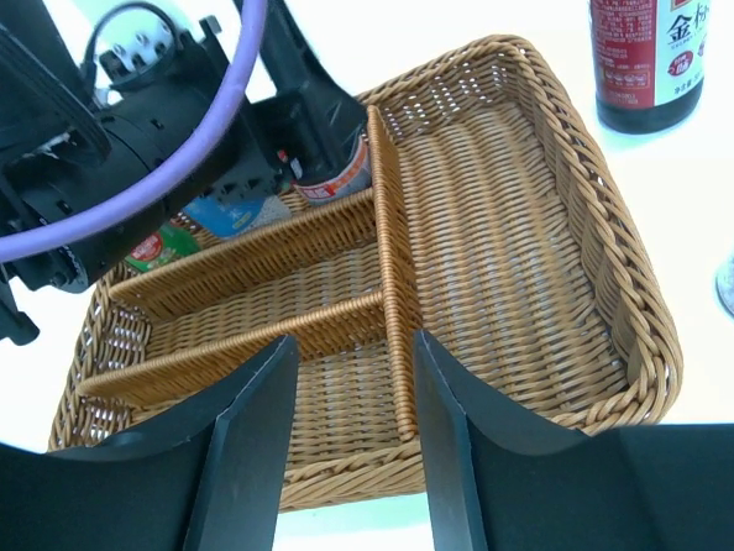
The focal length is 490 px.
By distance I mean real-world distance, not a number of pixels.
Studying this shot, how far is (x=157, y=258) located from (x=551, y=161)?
0.310 meters

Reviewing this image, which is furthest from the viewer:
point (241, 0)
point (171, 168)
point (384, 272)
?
point (384, 272)

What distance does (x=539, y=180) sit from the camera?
33.3 centimetres

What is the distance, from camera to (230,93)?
170 mm

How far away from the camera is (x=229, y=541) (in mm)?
74

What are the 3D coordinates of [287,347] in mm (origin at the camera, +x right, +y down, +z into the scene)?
(-21, 19, 129)

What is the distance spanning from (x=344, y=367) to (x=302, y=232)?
103 mm

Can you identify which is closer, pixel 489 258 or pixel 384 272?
pixel 384 272

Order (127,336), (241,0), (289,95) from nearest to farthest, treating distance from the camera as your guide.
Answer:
(241,0) → (289,95) → (127,336)

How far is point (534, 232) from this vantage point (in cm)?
31.7

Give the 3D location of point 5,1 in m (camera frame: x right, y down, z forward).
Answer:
(-0.113, -0.085, 0.152)

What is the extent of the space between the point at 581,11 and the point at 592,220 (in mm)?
262

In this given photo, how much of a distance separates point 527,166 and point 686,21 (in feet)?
0.392

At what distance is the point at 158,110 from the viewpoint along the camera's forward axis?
0.718 ft

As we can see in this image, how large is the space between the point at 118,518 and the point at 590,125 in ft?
1.240

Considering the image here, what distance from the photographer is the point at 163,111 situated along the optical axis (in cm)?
22.0

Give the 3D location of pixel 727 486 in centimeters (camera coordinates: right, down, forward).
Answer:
(2.3, 1.4, 3.1)

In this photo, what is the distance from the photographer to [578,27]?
0.405 meters

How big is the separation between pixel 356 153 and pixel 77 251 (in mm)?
201

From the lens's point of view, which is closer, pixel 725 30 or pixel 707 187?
pixel 707 187

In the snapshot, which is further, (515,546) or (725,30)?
(725,30)

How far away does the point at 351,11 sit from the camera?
0.555 meters

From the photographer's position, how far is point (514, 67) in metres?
0.343
